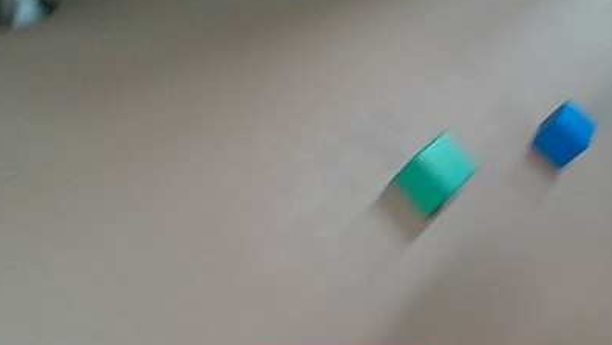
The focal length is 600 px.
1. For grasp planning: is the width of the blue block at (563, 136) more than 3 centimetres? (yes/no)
Yes.
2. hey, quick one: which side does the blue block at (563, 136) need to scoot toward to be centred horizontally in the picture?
Left.
